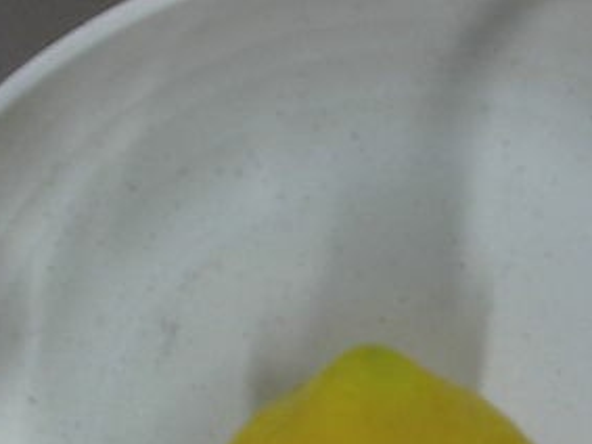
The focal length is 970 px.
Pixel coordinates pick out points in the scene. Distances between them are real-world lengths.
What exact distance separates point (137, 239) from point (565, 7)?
79 mm

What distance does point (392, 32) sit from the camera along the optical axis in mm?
146

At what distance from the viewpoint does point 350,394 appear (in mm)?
141

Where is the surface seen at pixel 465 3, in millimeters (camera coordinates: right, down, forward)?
(25, -32, 141)

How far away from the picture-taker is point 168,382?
0.175 meters

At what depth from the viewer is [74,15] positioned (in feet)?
0.521

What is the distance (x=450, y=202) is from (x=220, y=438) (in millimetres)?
60

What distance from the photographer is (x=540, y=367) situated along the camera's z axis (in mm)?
172

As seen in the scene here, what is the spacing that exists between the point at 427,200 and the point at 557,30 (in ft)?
0.117

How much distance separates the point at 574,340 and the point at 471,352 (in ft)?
0.058

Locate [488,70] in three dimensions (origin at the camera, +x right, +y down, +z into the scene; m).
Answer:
(0.030, -0.024, 0.151)

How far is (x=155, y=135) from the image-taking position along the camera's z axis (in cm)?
15.6

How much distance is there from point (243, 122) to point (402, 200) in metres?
0.030

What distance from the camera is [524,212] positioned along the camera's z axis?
0.162 meters

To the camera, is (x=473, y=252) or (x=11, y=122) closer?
(x=11, y=122)

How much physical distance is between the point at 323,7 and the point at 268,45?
0.011 meters

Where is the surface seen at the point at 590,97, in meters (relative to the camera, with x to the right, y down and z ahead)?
(0.046, -0.020, 0.152)

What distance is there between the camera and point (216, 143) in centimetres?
15.8

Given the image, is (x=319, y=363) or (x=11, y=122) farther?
(x=319, y=363)

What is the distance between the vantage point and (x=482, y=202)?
162 millimetres

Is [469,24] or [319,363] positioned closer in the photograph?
[469,24]
